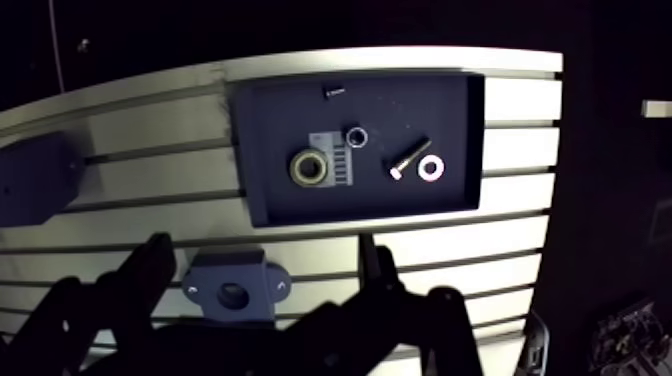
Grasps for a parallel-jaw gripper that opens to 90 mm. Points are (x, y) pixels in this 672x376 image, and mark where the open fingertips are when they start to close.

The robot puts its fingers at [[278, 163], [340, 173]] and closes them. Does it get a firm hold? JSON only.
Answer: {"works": true}

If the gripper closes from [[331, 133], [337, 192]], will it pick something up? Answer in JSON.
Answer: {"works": false, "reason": "slips"}

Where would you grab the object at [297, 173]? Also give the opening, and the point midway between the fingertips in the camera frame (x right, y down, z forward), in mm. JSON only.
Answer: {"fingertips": [[279, 165], [340, 167]], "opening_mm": 54, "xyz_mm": [-20, -29, 339]}

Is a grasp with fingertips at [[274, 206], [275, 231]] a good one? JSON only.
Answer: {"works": false, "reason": "off_balance"}

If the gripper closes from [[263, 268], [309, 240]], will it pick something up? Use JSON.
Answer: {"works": false, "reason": "misses"}

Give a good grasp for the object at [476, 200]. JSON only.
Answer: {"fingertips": [[367, 198], [368, 223]]}

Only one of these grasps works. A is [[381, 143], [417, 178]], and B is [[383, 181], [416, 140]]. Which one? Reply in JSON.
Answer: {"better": "A", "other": "slips"}

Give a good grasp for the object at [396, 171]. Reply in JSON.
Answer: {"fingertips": [[400, 142], [417, 169]]}

